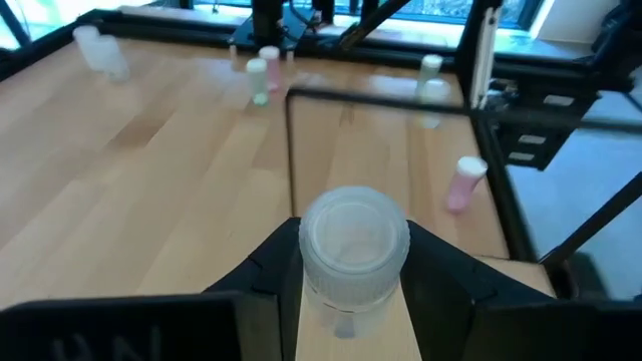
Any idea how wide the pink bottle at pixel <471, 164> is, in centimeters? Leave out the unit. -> 2.4
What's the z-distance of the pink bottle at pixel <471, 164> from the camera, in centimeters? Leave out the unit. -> 31.7
